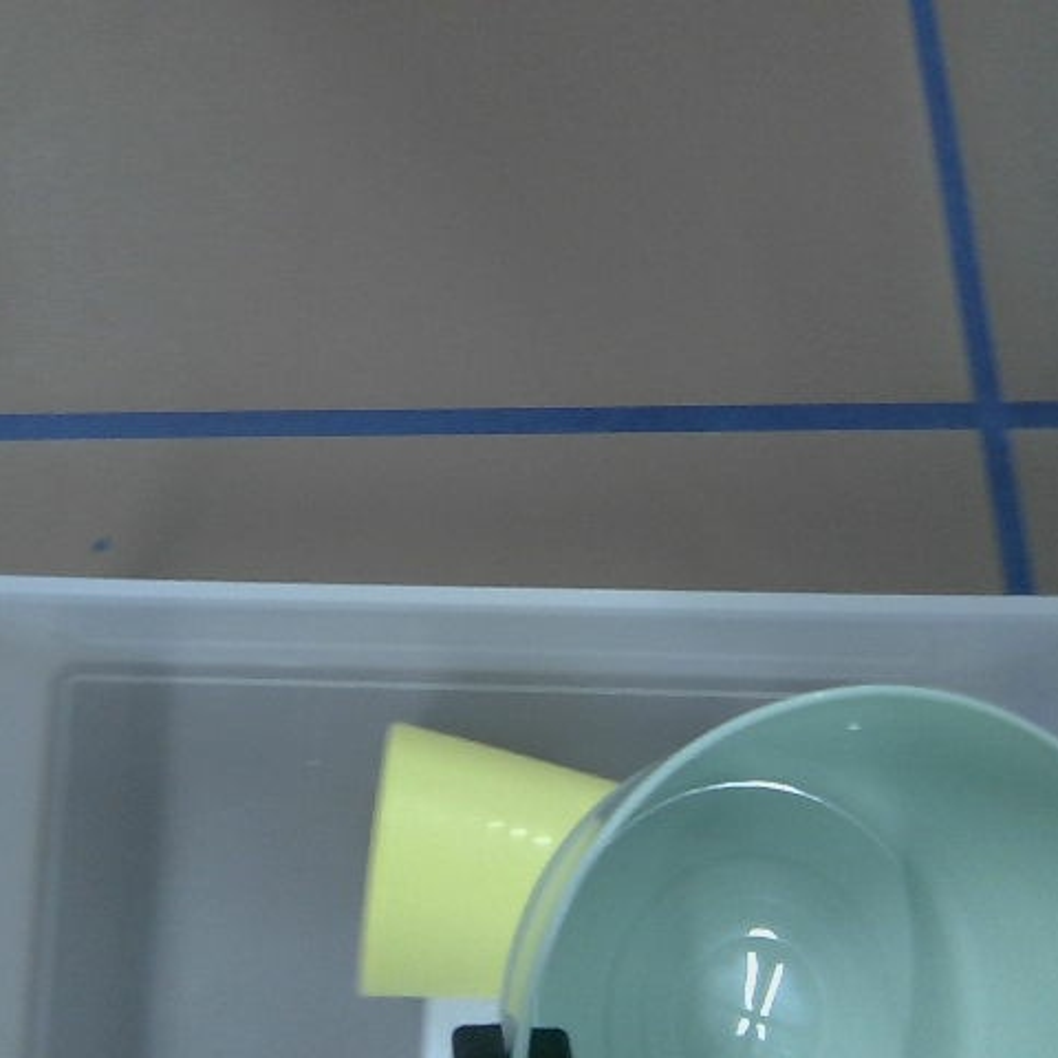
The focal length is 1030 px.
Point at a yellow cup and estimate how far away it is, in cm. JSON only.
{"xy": [444, 882], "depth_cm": 26.8}
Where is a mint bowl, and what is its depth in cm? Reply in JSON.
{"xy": [834, 882], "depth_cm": 21.3}
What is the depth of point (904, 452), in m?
0.36
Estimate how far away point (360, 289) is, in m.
0.38
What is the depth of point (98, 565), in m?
0.36
